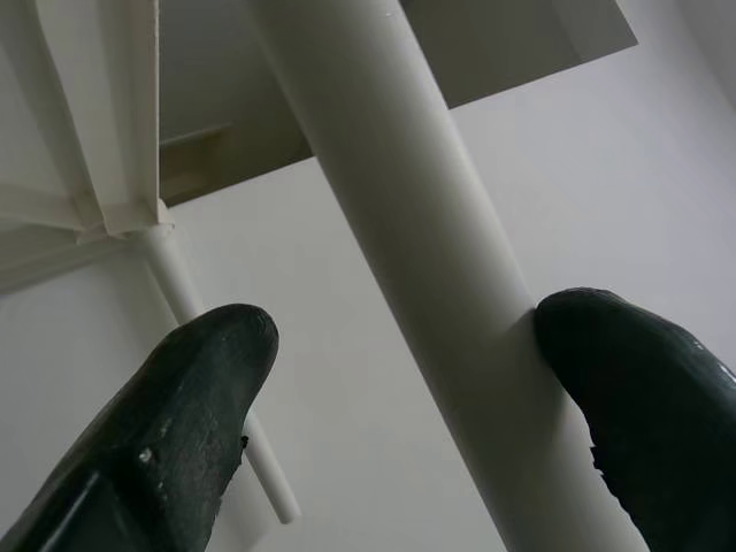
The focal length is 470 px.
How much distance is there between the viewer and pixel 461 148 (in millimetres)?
93

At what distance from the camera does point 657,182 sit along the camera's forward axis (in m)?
0.849

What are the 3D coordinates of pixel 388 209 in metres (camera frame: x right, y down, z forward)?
(0.003, -0.011, 0.087)

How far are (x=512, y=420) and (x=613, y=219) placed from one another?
82.7cm

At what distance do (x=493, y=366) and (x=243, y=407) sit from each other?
4.7 centimetres

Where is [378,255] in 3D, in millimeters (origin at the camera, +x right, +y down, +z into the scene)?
(2, -3, 91)

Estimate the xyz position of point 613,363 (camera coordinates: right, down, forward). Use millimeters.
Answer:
(40, 15, 76)

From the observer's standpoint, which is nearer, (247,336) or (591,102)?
(247,336)

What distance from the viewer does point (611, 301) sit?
80mm

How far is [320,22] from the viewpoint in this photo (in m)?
0.081

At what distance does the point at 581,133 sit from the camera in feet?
2.668

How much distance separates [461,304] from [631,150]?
911 mm

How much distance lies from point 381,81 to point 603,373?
6.4 centimetres

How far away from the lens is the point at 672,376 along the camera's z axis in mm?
66

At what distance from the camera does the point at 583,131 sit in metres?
0.816

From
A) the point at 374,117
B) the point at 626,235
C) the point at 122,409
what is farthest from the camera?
the point at 626,235

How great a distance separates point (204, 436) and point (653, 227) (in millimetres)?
934

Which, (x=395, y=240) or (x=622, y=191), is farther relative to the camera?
(x=622, y=191)

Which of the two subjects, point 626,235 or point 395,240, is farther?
point 626,235

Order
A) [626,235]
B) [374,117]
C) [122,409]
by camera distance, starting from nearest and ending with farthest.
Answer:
[122,409] < [374,117] < [626,235]

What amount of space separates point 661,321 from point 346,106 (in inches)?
2.51

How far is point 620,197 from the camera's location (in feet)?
2.680

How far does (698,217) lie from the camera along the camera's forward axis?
0.867 m
